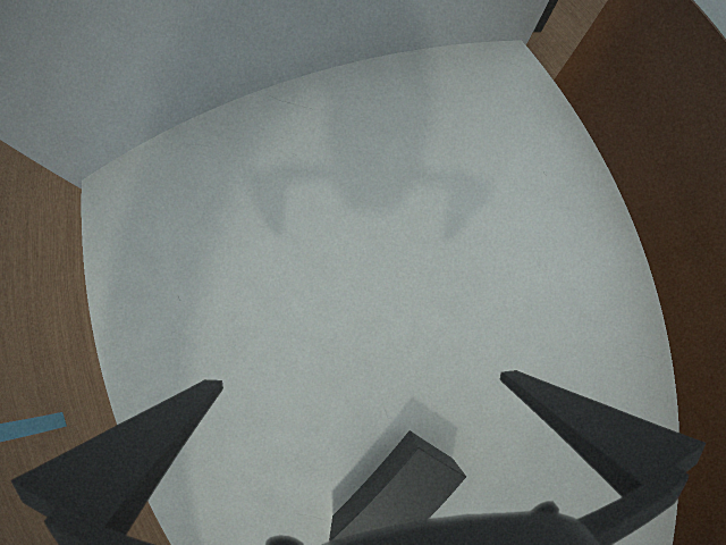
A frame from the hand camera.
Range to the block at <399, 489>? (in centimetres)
17.3 cm
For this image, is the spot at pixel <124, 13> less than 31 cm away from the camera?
Yes
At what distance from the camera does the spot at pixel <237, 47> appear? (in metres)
0.204 m
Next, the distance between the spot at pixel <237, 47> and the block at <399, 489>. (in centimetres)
34.3 cm
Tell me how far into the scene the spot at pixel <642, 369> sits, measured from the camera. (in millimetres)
222 mm
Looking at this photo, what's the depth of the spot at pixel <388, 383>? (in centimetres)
22.1 cm
